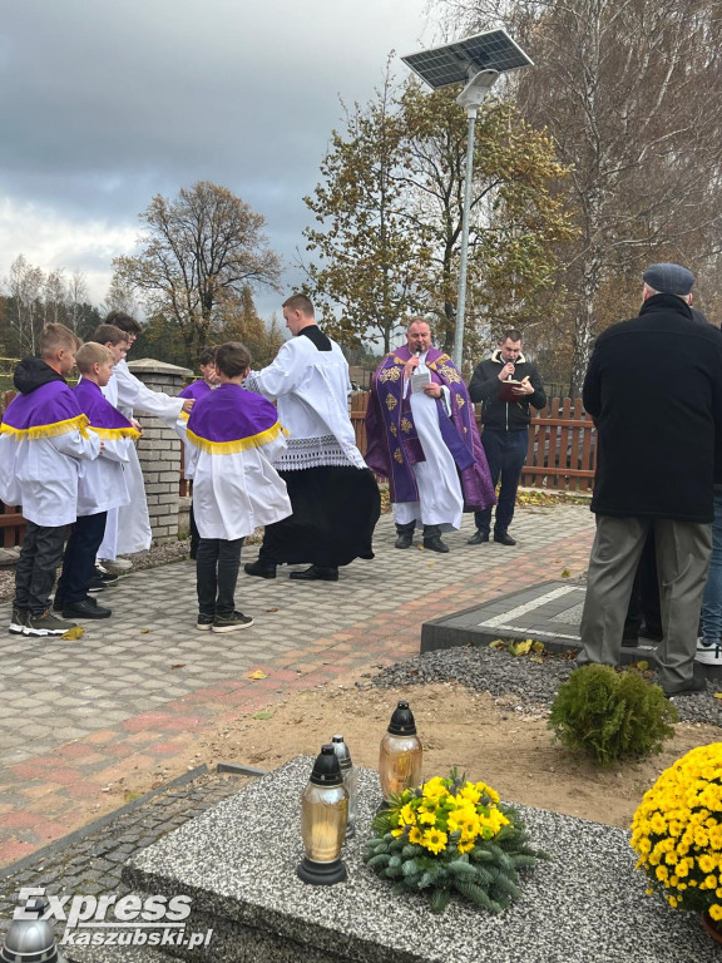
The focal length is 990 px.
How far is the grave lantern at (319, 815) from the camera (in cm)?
279.1
